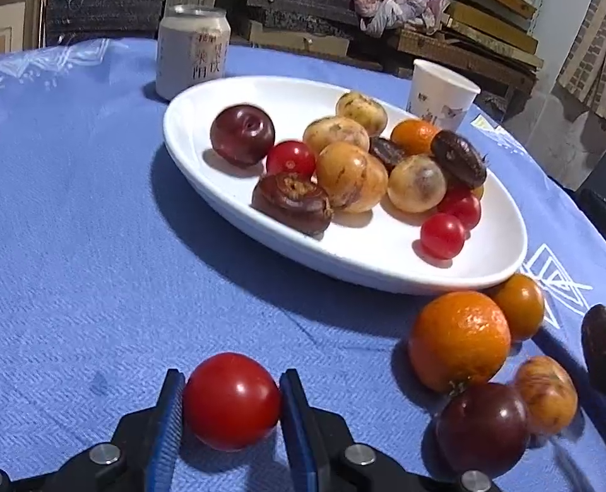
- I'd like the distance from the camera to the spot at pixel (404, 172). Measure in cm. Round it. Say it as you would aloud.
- twenty-four centimetres
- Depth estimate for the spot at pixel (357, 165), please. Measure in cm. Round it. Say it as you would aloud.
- twenty-one centimetres
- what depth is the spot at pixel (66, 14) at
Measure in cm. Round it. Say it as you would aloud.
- ninety-two centimetres
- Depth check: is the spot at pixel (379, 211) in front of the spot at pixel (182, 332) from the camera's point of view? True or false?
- false
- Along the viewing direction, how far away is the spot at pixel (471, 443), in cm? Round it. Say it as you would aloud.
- twelve centimetres
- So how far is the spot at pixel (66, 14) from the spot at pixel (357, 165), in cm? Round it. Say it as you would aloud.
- one hundred twenty-six centimetres
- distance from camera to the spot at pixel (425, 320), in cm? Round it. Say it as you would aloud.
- fifteen centimetres
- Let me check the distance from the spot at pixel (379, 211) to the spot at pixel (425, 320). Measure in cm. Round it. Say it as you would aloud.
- eleven centimetres
